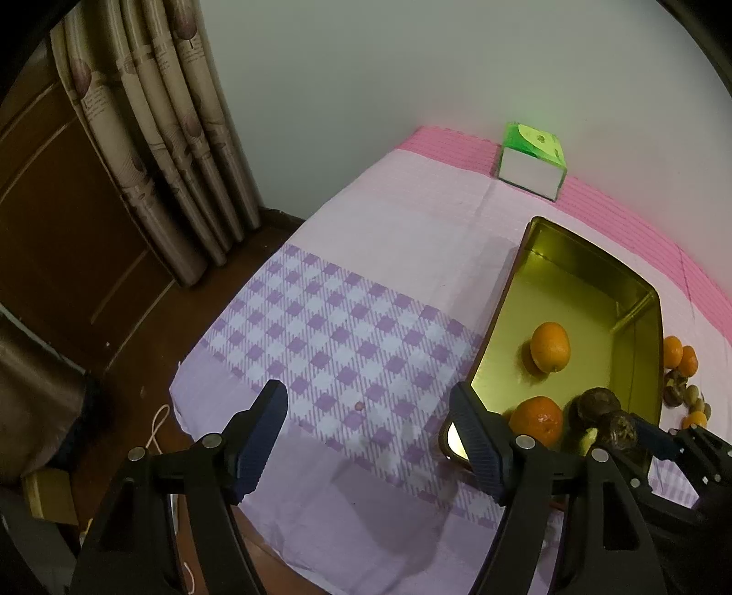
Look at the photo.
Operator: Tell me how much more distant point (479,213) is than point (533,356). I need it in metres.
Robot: 0.109 m
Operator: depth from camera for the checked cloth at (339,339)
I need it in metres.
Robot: 0.225 m
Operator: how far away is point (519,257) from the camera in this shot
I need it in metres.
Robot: 0.200 m
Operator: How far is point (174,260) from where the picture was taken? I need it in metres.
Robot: 0.792 m
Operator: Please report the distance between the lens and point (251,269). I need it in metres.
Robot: 0.982 m
